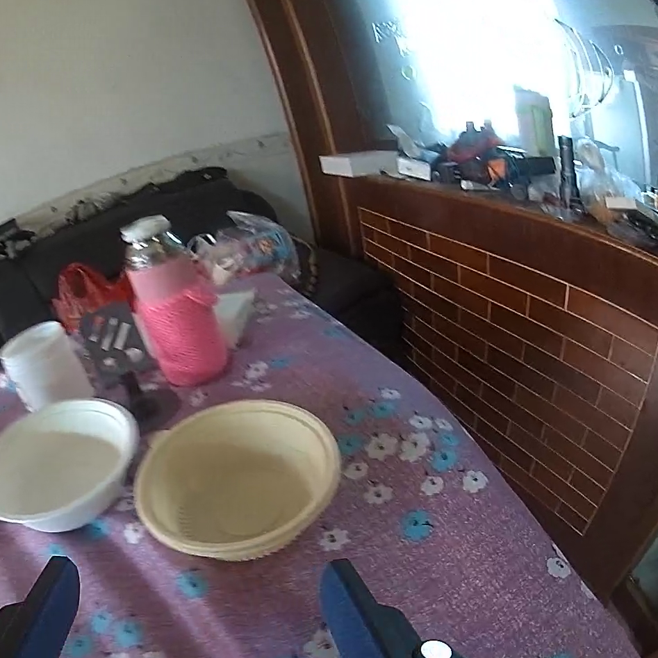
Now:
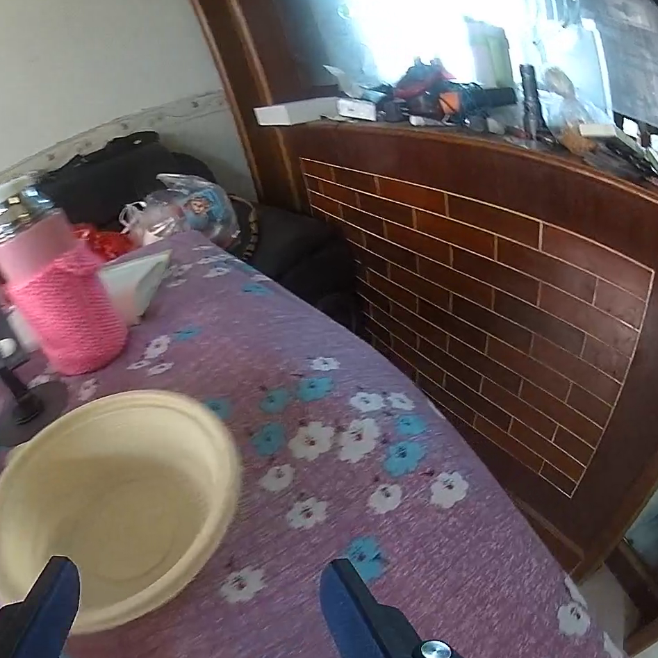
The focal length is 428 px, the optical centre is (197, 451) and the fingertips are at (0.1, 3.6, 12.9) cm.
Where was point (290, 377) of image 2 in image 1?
[366, 401]
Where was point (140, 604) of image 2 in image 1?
[258, 549]
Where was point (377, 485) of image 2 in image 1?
[426, 477]
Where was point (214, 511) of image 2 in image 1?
[321, 489]
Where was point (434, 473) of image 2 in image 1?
[465, 470]
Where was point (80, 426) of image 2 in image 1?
[211, 422]
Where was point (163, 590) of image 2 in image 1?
[275, 540]
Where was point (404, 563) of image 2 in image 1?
[444, 526]
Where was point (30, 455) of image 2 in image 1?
[171, 440]
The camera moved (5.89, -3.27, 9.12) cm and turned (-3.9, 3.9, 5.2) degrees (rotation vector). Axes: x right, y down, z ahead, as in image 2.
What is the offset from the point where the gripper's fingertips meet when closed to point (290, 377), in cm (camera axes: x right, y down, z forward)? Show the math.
In image 1: (366, 401)
Lens distortion: too large to triangulate
Depth ≈ 27.5 cm
Right of the camera ≈ 6.1 cm
Down from the camera ≈ -4.9 cm
From the fingertips = (right, down, depth) − fingertips = (6.1, -4.9, 27.5) − (0.1, 3.6, 12.9) = (6.0, -8.5, 14.6) cm
Between the fingers? no
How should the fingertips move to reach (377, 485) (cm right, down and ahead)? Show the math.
In image 1: (426, 477)
Lens distortion: significant, but it mostly cancels in the depth
With the camera's turn undone = (426, 477) rotated by (3.9, -3.9, -5.2) degrees = (390, 429)
Shift in y = 429 − 485 = -56 px
Pixels from centre = 429 − 451 = -22 px
Depth = (focal length × move down − pixels from centre × move ahead) / shift = (428 × (-3.27) − (-22) × 9.12) / (-56) = (-1399.56 − (-200.64)) / (-56) = -1198.92 / (-56) = 21.4 cm
Right of the camera ≈ 9.6 cm
Down from the camera ≈ 1.8 cm
From the fingertips = (right, down, depth) − fingertips = (9.6, 1.8, 21.4) − (0.1, 3.6, 12.9) = (9.5, -1.8, 8.5) cm
Between the fingers? no
